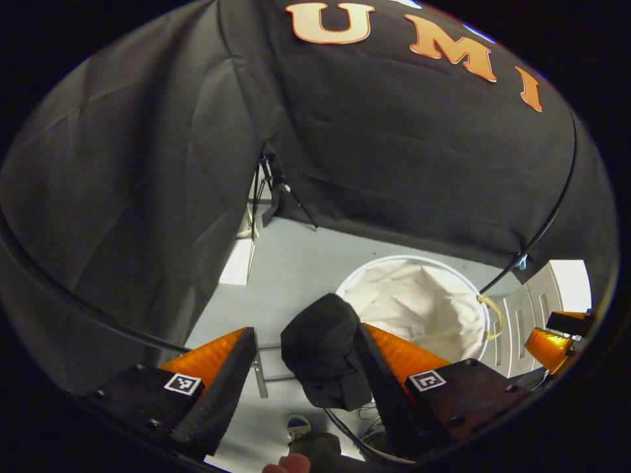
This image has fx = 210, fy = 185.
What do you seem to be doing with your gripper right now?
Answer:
I seem to be handling a piece of black cloth, perhaps to put it in the laundry basket.
Say the depth of the white block located at <236, 263>. Use a full sentence.
Answer:
The scene depth at the white block located at <236, 263> is 95.2cm.
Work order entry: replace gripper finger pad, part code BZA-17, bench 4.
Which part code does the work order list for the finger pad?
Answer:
BZA-17
What distance is the spot at pixel <392, 217> from the camera at? Use a full sentence.
Answer:
From where the picture was taken, the spot at pixel <392, 217> is about 101.8cm away.
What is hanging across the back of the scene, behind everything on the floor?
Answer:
A black curtain
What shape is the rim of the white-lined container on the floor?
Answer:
Its rim is round.
